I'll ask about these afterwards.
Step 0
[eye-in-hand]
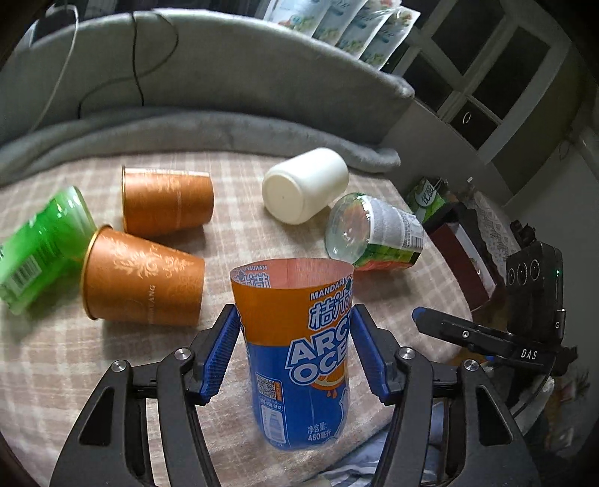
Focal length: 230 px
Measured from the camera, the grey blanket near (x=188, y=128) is 25.5 cm away.
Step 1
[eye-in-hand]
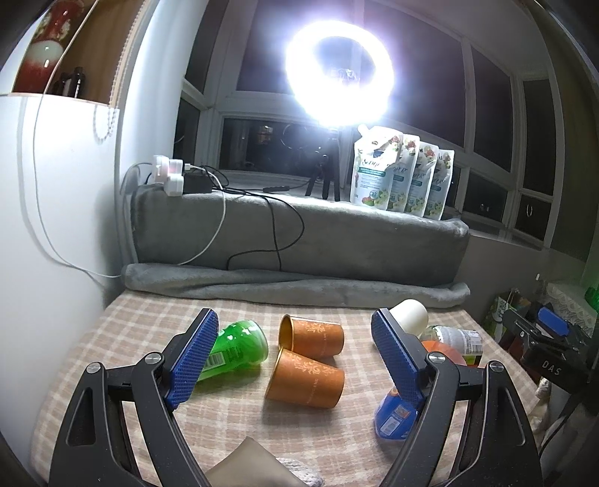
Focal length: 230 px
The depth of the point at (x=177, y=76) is 51.2 cm.
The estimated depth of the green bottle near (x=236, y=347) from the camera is 26.3 cm.
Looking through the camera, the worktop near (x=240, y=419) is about 20.9 cm away.
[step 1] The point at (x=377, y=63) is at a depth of 41.9 cm.
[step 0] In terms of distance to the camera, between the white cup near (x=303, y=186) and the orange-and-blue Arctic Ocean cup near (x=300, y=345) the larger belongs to the white cup.
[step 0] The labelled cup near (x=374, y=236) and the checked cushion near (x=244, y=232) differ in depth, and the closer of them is the labelled cup.
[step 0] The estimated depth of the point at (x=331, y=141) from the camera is 36.1 cm.
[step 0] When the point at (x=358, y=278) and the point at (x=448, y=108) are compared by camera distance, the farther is the point at (x=448, y=108).
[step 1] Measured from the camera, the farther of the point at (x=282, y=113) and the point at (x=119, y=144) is the point at (x=282, y=113).
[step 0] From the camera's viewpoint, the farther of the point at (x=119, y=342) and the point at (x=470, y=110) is the point at (x=470, y=110).
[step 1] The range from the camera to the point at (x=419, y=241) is 48.5 cm.
